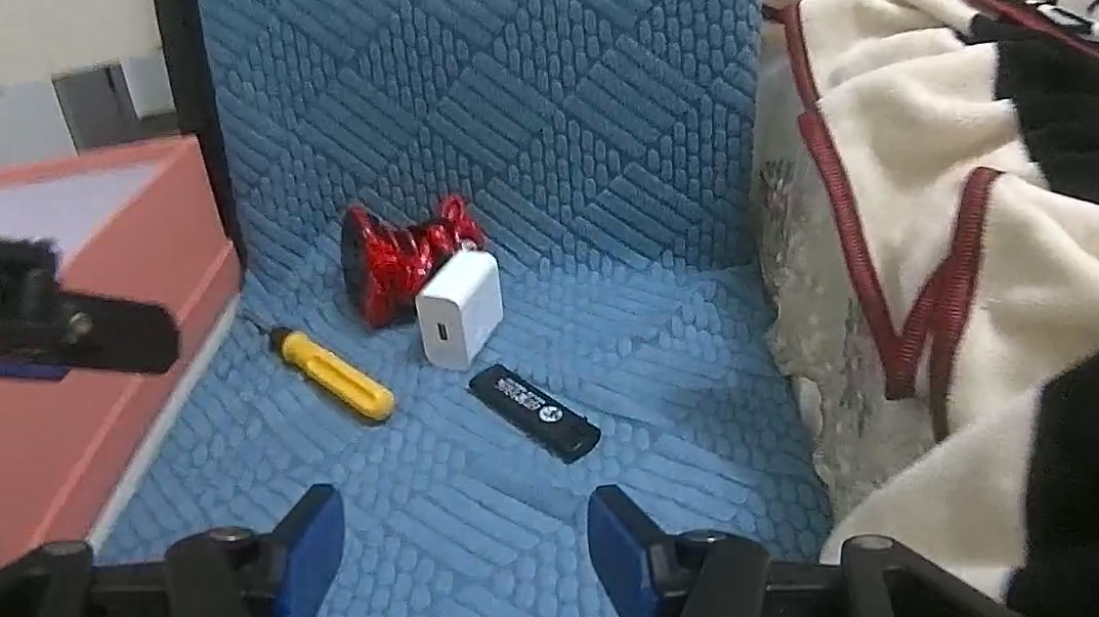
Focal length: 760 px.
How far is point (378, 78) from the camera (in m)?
0.477
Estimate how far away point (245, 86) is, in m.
0.480
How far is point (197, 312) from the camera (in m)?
0.492
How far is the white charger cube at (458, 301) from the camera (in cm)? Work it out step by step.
True size ≈ 7.0 cm
Opposite edges: (453, 254), (466, 370)
Size in pixels = √((466 − 453)² + (370 − 254)²) = 117 px
Depth = focal length × true size ÷ size in pixels = 760 × 7.0 ÷ 117 = 45.5 cm
